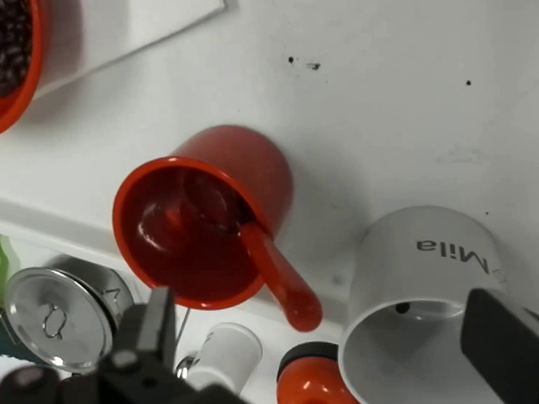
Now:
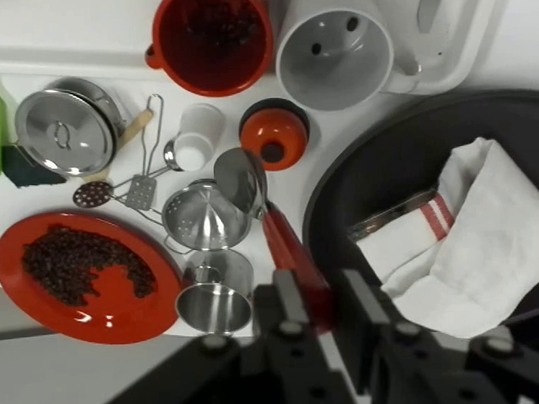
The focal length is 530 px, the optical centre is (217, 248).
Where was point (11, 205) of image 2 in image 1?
out of view
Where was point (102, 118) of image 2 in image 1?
[105, 315]
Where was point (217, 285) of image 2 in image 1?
out of view
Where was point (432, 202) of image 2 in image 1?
out of view
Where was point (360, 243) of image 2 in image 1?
out of view
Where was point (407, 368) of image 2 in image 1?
on the gripper
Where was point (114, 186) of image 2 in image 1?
hidden
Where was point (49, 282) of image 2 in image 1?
out of view
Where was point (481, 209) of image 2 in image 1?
out of view
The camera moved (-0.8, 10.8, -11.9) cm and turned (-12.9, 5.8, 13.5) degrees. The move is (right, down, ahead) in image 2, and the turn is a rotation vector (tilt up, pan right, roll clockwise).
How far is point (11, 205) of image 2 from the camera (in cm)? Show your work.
In image 1: out of view, so can't triangulate
Depth ≈ 64.0 cm
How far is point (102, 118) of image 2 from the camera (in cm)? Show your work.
In image 1: (105, 315)
Lens distortion: small
Corrected for the turn = (105, 315) rotated by (12.9, -5.8, -13.5) degrees = (54, 228)
Parallax in y = 228 - 118 = 110 px
Pixels from centre = 228 - 248 = -20 px
Depth = (focal length × move down - pixels from centre × move ahead) / parallax = (530 × 10.8 - (-20) × (-11.9)) / 110 = (5724 - 238) / 110 = 5486 / 110 = 49.9 cm
